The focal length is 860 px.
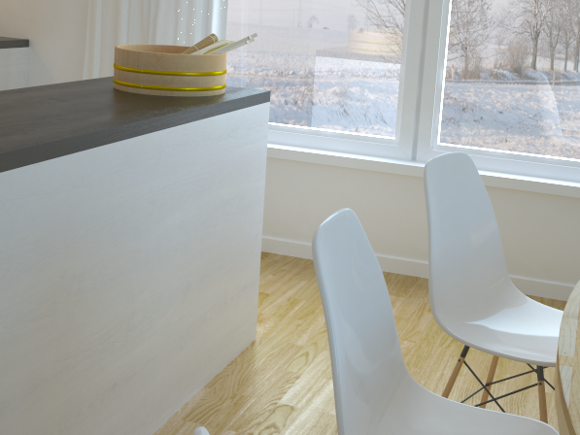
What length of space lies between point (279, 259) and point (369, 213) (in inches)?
20.0

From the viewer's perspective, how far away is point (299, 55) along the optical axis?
4214mm

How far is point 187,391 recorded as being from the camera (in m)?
2.85

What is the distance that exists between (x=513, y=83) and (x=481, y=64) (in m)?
0.17

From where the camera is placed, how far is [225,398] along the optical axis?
2.89 m

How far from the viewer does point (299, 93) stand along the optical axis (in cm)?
426

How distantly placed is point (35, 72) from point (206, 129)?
234 centimetres

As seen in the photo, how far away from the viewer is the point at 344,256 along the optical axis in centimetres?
171

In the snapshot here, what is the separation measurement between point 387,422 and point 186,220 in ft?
3.52

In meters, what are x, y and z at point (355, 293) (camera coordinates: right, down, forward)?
(0.13, 0.15, 1.75)

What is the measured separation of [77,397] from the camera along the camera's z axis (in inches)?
87.9

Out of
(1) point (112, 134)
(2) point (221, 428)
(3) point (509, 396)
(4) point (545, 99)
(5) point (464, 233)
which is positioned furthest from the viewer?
(4) point (545, 99)

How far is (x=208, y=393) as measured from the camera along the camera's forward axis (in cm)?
292

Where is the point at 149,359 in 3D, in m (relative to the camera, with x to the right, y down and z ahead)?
(-0.40, 0.40, 2.56)

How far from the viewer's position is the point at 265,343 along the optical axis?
332 centimetres

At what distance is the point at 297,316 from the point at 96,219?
157 cm

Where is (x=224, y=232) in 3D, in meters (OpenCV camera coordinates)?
(-0.22, 0.05, 2.92)

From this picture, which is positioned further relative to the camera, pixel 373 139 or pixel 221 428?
pixel 373 139

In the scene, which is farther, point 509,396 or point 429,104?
point 429,104

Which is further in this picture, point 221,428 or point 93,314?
point 221,428

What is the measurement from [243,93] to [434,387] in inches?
47.7

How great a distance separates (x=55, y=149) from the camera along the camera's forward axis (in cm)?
197

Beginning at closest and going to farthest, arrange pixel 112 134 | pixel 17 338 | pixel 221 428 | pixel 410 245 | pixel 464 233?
pixel 17 338 < pixel 112 134 < pixel 464 233 < pixel 221 428 < pixel 410 245
